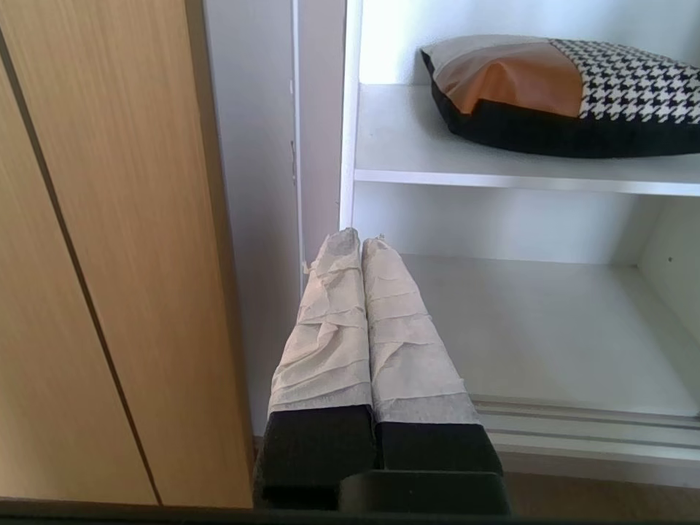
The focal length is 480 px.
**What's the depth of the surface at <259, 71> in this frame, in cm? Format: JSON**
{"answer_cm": 46.3}

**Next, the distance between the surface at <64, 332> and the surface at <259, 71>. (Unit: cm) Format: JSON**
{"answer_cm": 32.8}

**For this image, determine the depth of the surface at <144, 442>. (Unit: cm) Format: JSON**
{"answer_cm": 57.1}

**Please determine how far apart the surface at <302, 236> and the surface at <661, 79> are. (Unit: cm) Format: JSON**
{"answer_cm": 51.6}

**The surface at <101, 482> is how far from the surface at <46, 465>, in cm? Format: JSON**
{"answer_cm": 7.4}

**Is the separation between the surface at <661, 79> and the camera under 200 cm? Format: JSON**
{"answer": true}

